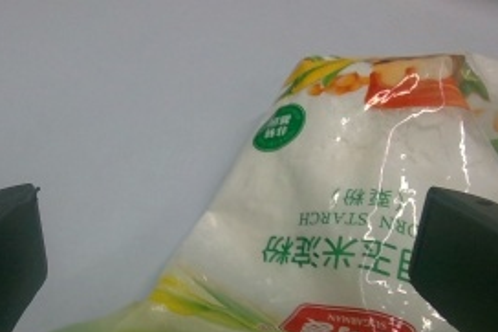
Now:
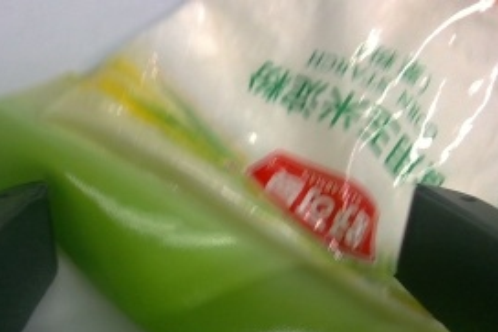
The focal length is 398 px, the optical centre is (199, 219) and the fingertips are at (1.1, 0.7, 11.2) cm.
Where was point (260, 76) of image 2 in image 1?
[269, 248]
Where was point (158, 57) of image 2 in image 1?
[188, 262]
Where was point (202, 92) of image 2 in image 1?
[227, 277]
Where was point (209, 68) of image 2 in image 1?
[229, 257]
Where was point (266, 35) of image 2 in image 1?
[263, 216]
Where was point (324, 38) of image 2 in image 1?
[303, 201]
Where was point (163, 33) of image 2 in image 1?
[189, 244]
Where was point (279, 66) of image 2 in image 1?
[281, 236]
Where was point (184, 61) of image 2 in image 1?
[208, 258]
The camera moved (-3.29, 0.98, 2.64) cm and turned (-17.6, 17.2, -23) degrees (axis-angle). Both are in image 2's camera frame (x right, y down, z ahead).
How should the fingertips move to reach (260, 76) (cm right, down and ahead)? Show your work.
Match in image 1: (269, 248)
Lens distortion: small
With the camera's turn undone = (269, 248) rotated by (17.6, -17.2, 23) degrees = (159, 128)
Parallax in x = 159 − 260 = -101 px
Pixels from centre = 159 − 199 = -40 px
Depth = (focal length × move right − pixels from centre × move ahead) / parallax = (398 × (-3.29) − (-40) × 2.64) / (-101) = (-1309.42 − (-105.6)) / (-101) = -1203.82 / (-101) = 11.9 cm
Right of the camera = (x − centre x) × depth / focal length = (260 − 199) × 11.9 / 398 = 1.8 cm
Down from the camera = (y − centre y) × depth / focal length = (76 − 219) × 11.9 / 398 = -4.3 cm
Offset = (right, down, depth) − fingertips = (1.8, -4.3, 11.9) − (1.1, 0.7, 11.2) = (0.7, -5.0, 0.7) cm
Between the fingers? no
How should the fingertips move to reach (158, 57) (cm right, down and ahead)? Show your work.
Match in image 1: (188, 262)
Lens distortion: small
With the camera's turn undone = (188, 262) rotated by (17.6, -17.2, 23) degrees = (73, 106)
Parallax in x = 73 − 158 = -85 px
Pixels from centre = 73 − 199 = -126 px
Depth = (focal length × move right − pixels from centre × move ahead) / parallax = (398 × (-3.29) − (-126) × 2.64) / (-85) = (-1309.42 − (-332.64)) / (-85) = -976.78 / (-85) = 11.5 cm
Right of the camera = (x − centre x) × depth / focal length = (158 − 199) × 11.5 / 398 = -1.2 cm
Down from the camera = (y − centre y) × depth / focal length = (57 − 219) × 11.5 / 398 = -4.7 cm
Offset = (right, down, depth) − fingertips = (-1.2, -4.7, 11.5) − (1.1, 0.7, 11.2) = (-2.3, -5.4, 0.3) cm
Between the fingers? no
